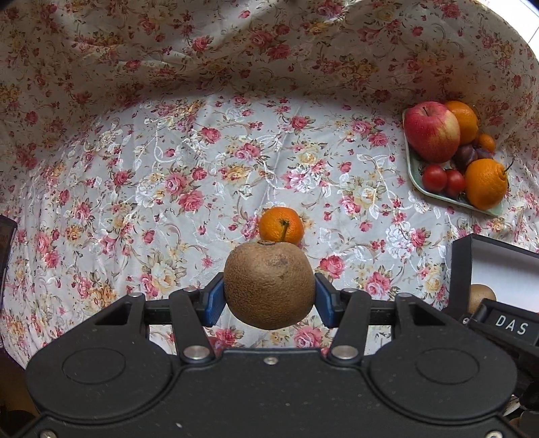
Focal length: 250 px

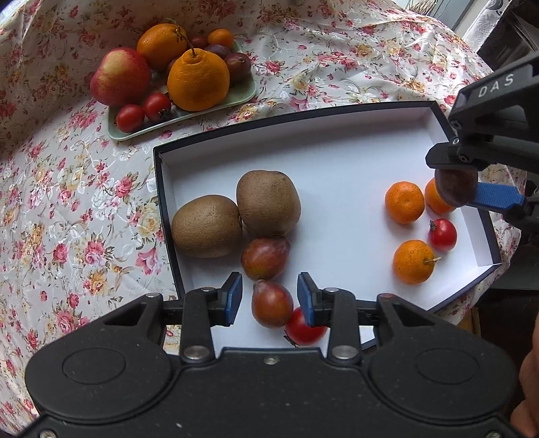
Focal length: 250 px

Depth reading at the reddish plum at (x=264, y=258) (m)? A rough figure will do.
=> 0.19 m
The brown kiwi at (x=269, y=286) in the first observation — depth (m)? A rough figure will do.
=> 0.12 m
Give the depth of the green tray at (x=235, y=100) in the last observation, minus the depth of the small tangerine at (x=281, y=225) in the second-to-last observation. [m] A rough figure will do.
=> 0.04 m
